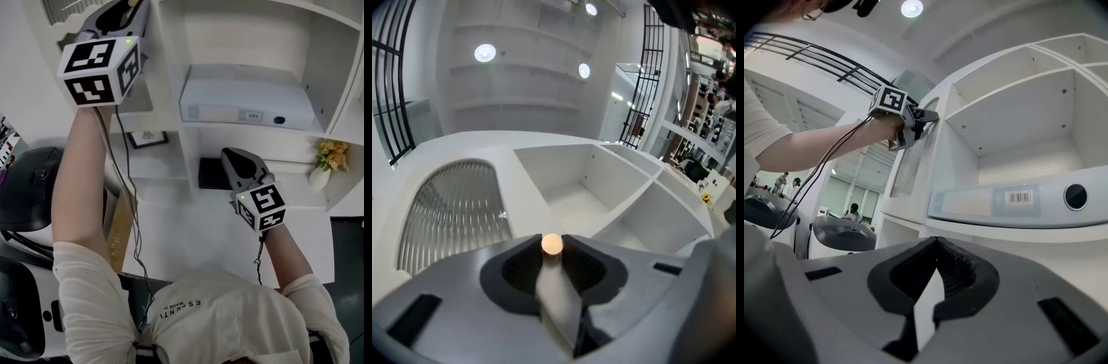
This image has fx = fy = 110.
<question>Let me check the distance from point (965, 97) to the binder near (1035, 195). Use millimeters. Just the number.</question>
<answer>602</answer>
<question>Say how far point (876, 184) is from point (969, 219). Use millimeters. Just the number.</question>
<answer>5335</answer>
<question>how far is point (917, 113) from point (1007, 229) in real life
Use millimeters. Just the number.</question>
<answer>329</answer>
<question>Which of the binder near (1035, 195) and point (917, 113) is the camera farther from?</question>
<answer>point (917, 113)</answer>
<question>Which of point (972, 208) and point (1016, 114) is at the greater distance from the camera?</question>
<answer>point (1016, 114)</answer>
